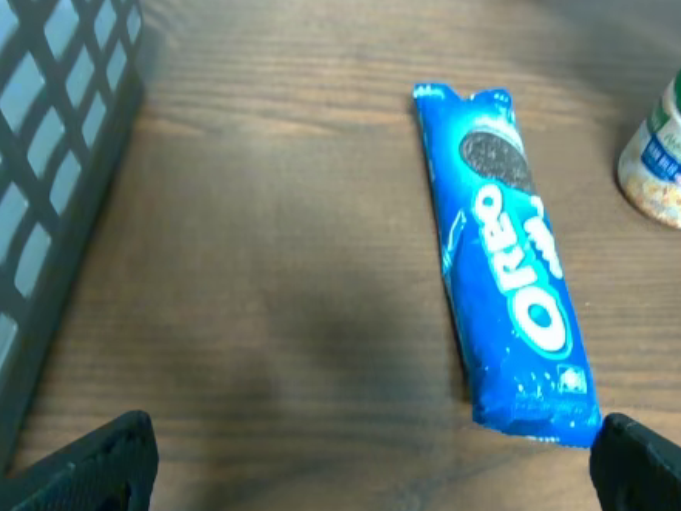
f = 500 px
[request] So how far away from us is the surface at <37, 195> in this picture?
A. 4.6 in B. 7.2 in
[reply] B.
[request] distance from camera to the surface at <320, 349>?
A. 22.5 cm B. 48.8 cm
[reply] A.
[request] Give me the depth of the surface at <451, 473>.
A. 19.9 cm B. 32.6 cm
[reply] A.
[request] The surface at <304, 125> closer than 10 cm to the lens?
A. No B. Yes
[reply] A.
